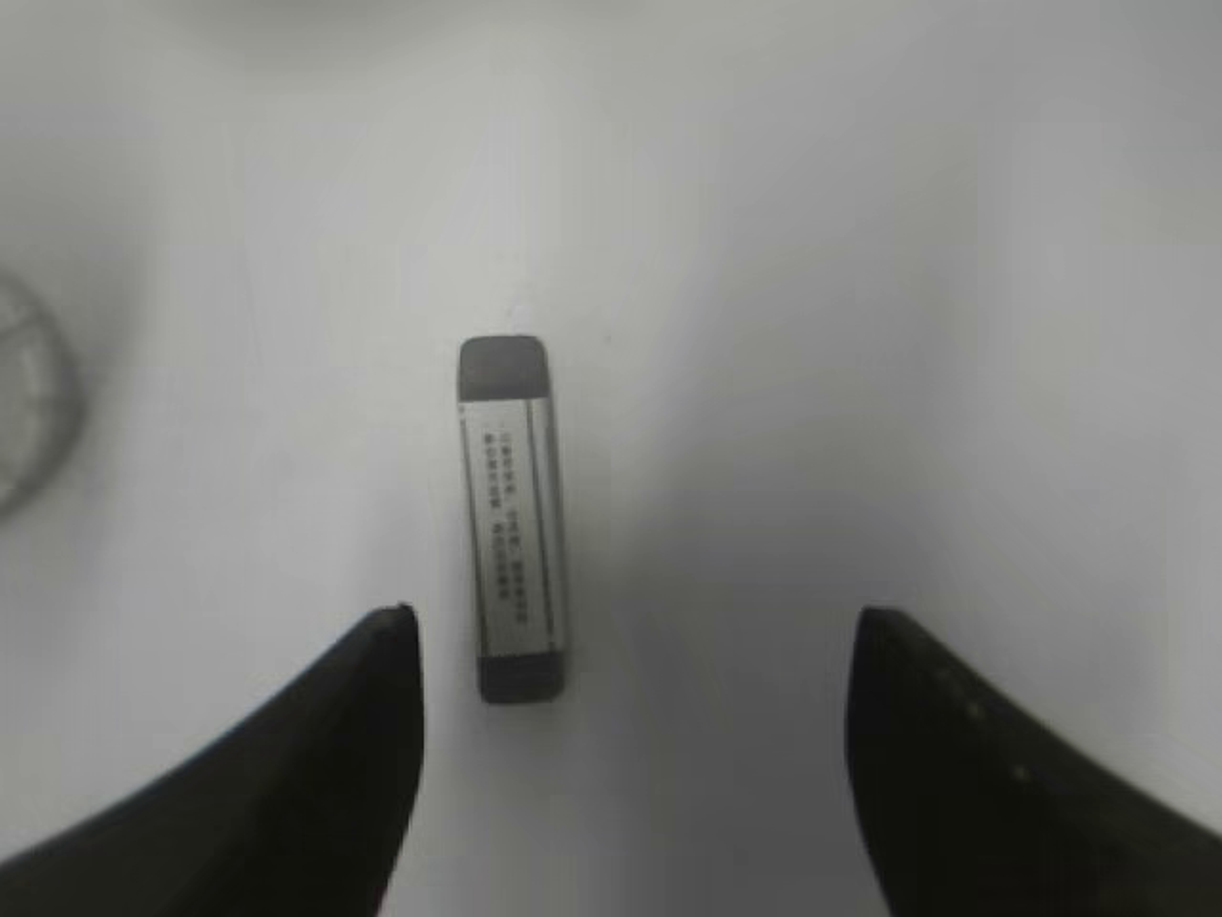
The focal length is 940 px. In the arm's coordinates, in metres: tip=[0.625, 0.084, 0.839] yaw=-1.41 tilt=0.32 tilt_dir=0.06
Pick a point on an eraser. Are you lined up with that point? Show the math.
Eraser: at (512, 520)
Going straight down, the gripper lands at: (616, 599)
Gap right in the image ~ -0.019 m
Gap up in the image ~ 0.016 m
Image right, in the arm's axes = (cos(yaw), sin(yaw)) = (cos(-1.41), sin(-1.41)) = (0.160, -0.987)
Image up, in the arm's axes = (-sin(yaw), cos(yaw)) = (0.987, 0.160)
Move = gap right * image right + gap up * image up = -0.019 * (0.160, -0.987) + 0.016 * (0.987, 0.160) = (0.013, 0.021) m
Target = tip + move = (0.625, 0.084) + (0.013, 0.021) = (0.638, 0.105) m
Length of the move = sqrt(0.013**2 + 0.021**2) = 0.025 m
Lined up (within 0.02 m)? 0.025 >= 0.02, so no
